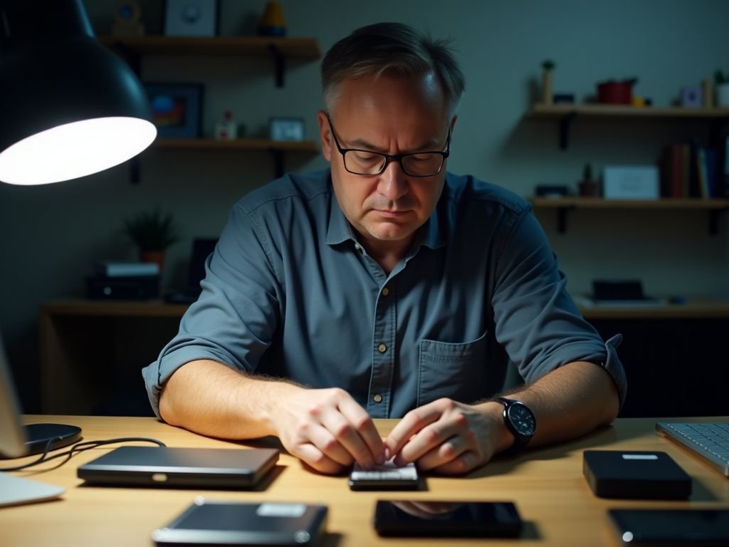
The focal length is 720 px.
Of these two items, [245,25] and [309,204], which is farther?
[245,25]

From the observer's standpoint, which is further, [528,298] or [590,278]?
[590,278]

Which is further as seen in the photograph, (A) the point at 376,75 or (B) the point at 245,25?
(B) the point at 245,25

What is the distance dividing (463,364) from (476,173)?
6.74ft

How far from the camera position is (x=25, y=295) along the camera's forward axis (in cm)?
343

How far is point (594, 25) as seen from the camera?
3.27 m

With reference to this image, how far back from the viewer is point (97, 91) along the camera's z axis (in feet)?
2.76

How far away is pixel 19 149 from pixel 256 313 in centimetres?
49

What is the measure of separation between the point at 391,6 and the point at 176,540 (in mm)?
3059

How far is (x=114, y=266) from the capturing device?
3.00 metres

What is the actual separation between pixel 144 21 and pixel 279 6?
25.6 inches

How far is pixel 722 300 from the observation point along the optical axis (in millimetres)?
3300

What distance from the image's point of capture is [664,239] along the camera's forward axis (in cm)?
334

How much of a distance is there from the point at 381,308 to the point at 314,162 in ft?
6.72

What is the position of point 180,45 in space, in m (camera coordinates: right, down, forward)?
(-0.80, -0.99, 3.17)

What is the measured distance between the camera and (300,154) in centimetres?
335

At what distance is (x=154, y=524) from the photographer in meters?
0.72

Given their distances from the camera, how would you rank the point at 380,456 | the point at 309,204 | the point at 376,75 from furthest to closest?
the point at 309,204 > the point at 376,75 > the point at 380,456

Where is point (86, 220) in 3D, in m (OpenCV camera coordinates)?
(-1.29, -0.25, 3.41)

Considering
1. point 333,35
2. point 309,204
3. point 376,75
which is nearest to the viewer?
point 376,75

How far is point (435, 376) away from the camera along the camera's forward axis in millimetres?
1394

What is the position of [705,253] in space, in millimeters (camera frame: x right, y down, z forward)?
(1620, -96, 3336)

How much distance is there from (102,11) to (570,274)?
2.49 metres
